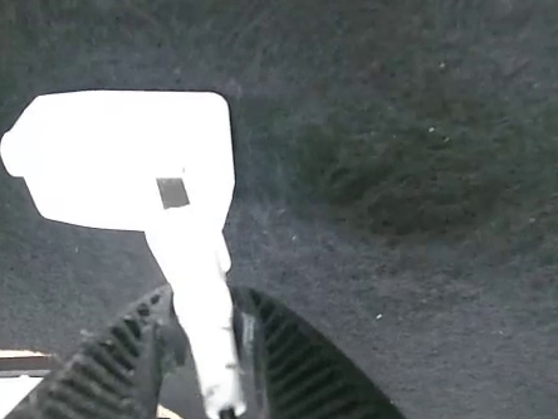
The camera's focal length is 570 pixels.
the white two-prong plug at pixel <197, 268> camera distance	0.128 m
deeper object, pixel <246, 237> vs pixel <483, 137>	Pixel <246, 237>
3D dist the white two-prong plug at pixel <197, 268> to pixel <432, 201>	0.060 m
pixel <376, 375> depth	0.192 m
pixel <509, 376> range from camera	0.183 m
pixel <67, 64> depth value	0.132 m
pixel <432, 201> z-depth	0.144 m
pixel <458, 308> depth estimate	0.166 m
